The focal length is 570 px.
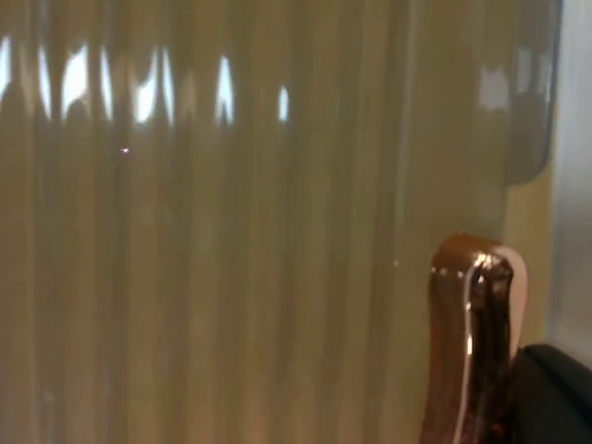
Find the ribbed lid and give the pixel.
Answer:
[231,231]

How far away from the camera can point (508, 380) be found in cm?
12.2
